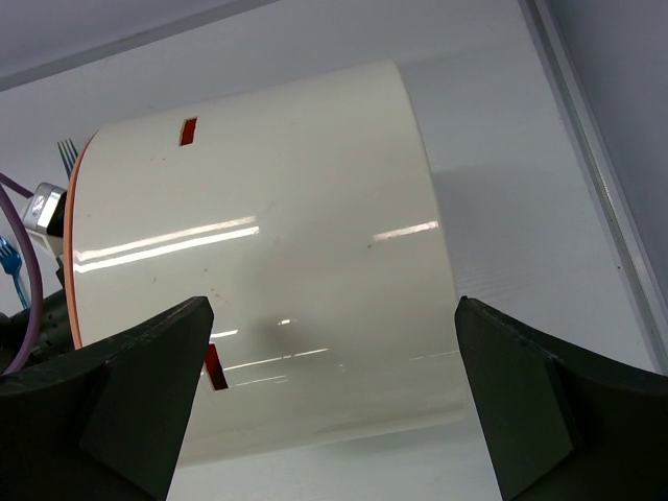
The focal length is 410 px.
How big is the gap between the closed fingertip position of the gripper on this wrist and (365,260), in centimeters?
2.6

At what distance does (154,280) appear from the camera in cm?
17.4

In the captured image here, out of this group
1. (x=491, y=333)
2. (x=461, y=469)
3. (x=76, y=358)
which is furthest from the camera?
(x=461, y=469)

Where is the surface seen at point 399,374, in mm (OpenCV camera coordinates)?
(29, 52, 171)

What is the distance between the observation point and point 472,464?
0.361 m

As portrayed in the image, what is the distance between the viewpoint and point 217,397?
0.562ft

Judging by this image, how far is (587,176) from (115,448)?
1.466 ft

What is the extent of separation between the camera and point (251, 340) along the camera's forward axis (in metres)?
0.168

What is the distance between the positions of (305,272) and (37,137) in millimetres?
525

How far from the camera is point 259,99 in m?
0.201

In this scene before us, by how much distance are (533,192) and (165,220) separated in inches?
13.81

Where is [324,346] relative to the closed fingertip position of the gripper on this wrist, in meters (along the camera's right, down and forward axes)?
(-0.003, 0.019, 0.018)

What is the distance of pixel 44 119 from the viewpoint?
51.9 centimetres

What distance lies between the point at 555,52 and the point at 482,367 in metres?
0.441

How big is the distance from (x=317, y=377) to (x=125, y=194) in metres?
0.117

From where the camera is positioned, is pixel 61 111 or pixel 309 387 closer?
pixel 309 387

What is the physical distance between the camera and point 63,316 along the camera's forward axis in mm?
341

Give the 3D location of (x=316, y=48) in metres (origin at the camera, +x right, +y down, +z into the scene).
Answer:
(-0.015, -0.230, 0.470)

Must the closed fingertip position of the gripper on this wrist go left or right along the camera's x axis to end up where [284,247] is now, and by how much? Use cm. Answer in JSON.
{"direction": "left", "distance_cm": 1.9}

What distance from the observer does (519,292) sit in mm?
383

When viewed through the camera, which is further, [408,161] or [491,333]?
[408,161]

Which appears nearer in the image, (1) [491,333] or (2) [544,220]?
(1) [491,333]

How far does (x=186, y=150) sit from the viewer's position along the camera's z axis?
18.8 centimetres

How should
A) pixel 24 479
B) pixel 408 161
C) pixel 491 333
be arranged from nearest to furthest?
pixel 24 479 → pixel 491 333 → pixel 408 161

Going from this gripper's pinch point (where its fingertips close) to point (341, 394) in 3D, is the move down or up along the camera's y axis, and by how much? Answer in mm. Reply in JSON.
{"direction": "down", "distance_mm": 41}

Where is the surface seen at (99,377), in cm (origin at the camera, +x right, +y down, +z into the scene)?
(-4.6, 2.6, 8.1)
